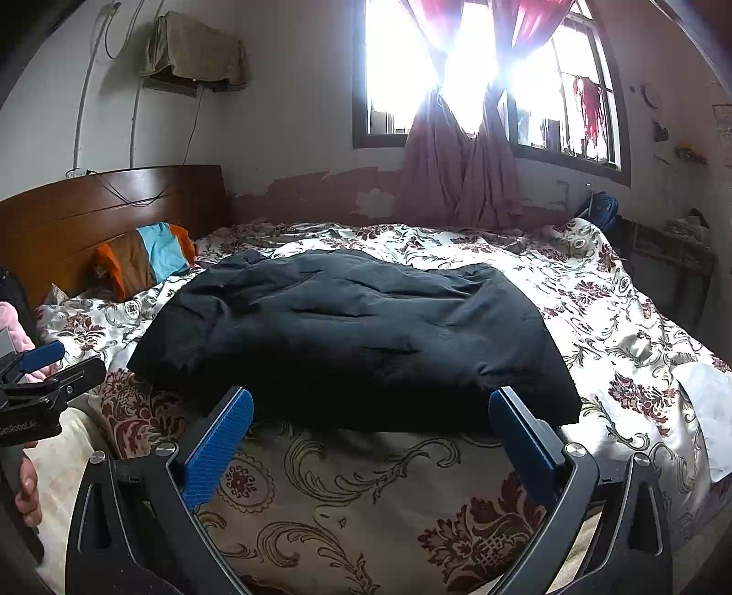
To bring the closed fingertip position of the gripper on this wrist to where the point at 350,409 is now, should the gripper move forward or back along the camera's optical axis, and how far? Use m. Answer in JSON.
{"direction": "forward", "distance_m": 0.102}

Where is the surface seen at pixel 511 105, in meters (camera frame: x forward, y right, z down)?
(1.149, 0.848, -1.175)

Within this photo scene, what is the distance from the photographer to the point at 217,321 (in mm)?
326

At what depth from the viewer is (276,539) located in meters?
0.155

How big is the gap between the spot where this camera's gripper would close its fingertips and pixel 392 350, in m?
0.124

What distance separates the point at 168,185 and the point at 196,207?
0.269 m

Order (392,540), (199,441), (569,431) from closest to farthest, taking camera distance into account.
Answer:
1. (199,441)
2. (392,540)
3. (569,431)

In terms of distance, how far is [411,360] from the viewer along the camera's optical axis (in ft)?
0.792

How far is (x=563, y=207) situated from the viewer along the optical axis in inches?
49.28

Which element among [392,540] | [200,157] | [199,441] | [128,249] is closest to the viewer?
[199,441]

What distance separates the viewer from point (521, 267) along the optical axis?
0.650 meters

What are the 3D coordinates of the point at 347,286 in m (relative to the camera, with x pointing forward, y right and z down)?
(0.362, -0.024, -0.027)

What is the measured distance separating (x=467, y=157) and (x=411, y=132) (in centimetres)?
34.0

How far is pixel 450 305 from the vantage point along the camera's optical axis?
319mm

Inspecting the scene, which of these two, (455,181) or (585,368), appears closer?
(585,368)

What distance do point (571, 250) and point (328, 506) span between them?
1.364m

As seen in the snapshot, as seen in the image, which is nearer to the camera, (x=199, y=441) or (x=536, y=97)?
(x=199, y=441)

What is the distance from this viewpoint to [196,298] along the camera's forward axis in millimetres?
372

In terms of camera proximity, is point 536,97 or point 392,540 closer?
point 392,540

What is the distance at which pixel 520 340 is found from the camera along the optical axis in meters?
0.249

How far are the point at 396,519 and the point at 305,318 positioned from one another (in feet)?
0.721

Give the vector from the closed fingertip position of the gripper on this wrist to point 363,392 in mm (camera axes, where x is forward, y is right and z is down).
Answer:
(101, -3, 35)

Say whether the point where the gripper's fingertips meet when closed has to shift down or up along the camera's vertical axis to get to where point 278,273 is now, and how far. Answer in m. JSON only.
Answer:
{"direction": "up", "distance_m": 0.088}

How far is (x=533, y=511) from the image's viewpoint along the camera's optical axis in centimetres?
15.2

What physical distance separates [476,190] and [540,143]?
22.48 inches

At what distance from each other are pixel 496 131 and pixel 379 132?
2.226 ft

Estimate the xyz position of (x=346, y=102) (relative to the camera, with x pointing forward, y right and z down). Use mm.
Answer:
(1362, -120, -1235)
